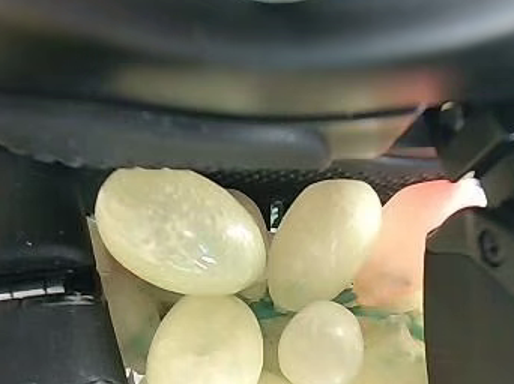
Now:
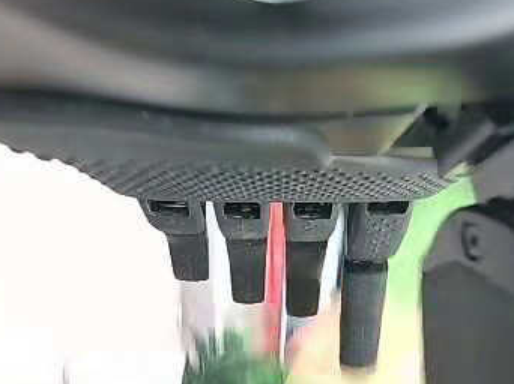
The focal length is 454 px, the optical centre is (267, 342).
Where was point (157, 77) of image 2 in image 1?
on the gripper
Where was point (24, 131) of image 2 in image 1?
on the gripper
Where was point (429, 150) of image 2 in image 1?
on the gripper
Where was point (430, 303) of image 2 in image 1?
on the gripper
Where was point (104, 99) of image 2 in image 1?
on the gripper
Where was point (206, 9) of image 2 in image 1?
on the gripper
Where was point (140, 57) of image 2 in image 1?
on the gripper
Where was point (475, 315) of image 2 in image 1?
on the gripper
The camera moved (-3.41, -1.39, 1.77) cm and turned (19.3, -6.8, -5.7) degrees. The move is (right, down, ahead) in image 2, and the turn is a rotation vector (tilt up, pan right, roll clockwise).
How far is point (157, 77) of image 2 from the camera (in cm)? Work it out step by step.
In image 1: it moves with the camera, so can't triangulate
Estimated depth ≈ 4.8 cm
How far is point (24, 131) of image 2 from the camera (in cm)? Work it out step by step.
In image 1: it moves with the camera, so can't triangulate
Estimated depth ≈ 5.5 cm
